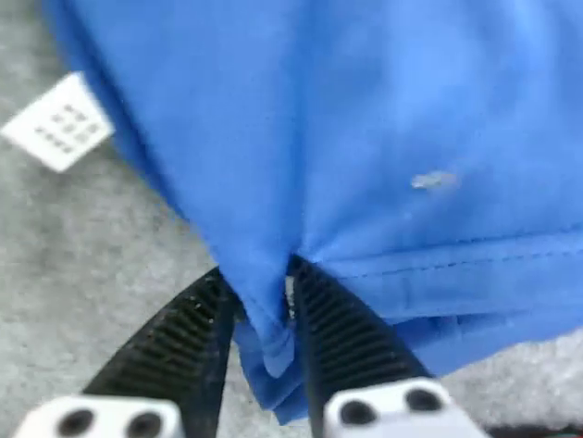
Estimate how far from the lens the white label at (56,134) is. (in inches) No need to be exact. roughly 4 inches
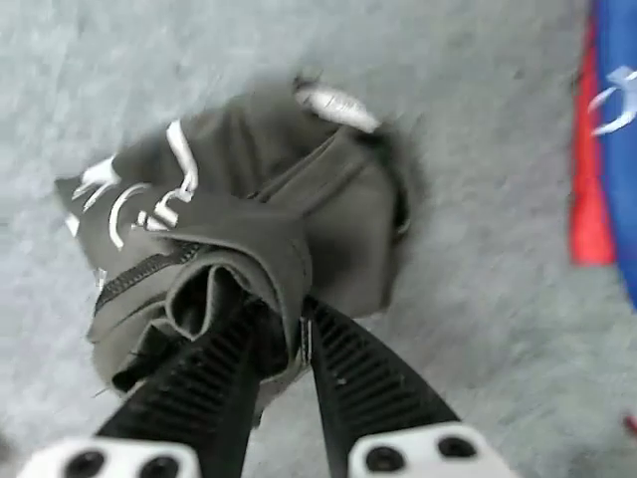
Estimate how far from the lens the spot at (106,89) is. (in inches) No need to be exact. roughly 9 inches
